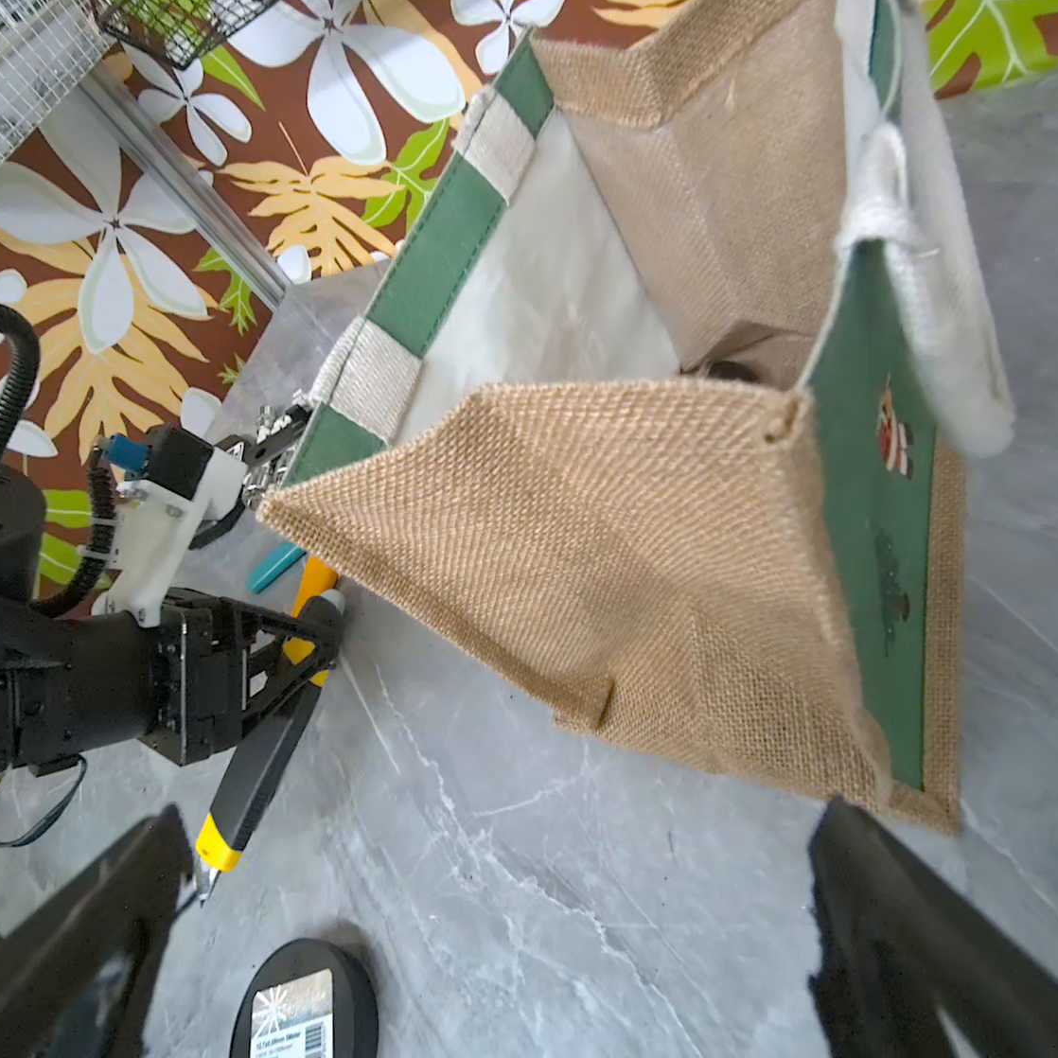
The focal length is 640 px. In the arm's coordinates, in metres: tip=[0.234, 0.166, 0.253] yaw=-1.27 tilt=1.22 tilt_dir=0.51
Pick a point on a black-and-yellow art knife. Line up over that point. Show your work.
Black-and-yellow art knife: at (263, 768)
Spot straight below the gripper: (785, 990)
Offset right in the picture ≈ -0.247 m
Offset up in the picture ≈ 0.099 m
Picture right, in the arm's axes = (cos(yaw), sin(yaw)) = (cos(-1.27), sin(-1.27)) = (0.296, -0.955)
Picture up, in the arm's axes = (-sin(yaw), cos(yaw)) = (0.955, 0.296)
Move = offset right * picture right + offset up * picture up = -0.247 * (0.296, -0.955) + 0.099 * (0.955, 0.296) = (0.021, 0.265) m
Target = tip + move = (0.234, 0.166) + (0.021, 0.265) = (0.255, 0.431) m
Length of the move = sqrt(0.021^2 + 0.265^2) = 0.266 m
Lined up already (within 0.02 m)? 0.266 >= 0.02, so no
